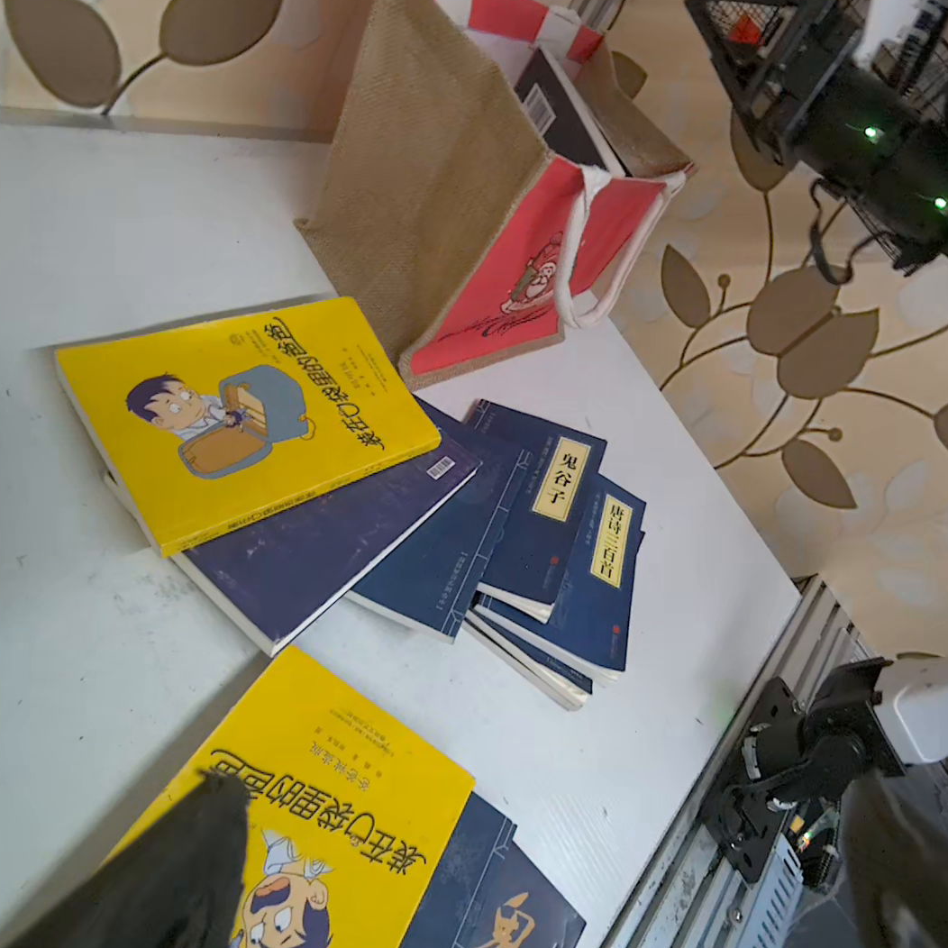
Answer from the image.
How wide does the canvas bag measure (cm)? ~28.0cm
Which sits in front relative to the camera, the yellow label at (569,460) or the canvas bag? The canvas bag
